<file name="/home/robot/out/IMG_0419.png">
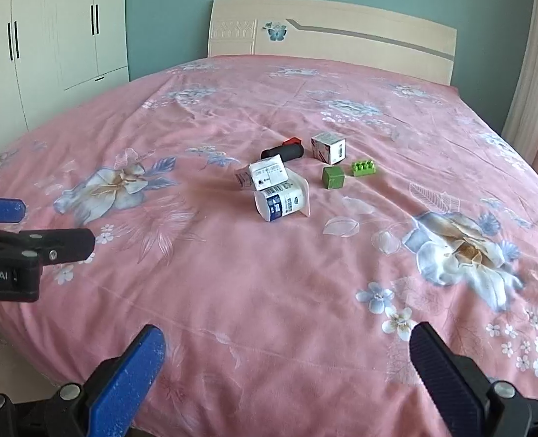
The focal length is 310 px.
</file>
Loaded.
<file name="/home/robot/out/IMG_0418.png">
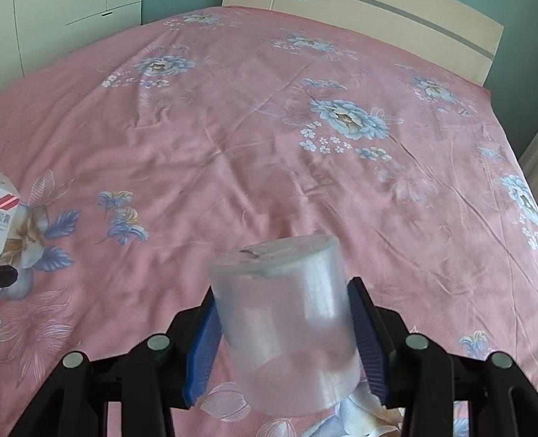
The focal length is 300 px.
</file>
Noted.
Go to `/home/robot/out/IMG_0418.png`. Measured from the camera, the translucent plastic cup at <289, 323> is 94 mm away.
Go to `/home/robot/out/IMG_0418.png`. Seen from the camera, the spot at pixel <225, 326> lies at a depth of 103 mm.
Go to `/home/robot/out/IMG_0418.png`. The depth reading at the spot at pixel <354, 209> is 513 mm.
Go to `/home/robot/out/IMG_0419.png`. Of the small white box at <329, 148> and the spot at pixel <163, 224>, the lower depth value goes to the spot at pixel <163, 224>.
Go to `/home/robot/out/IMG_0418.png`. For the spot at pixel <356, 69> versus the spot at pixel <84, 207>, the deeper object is the spot at pixel <356, 69>.
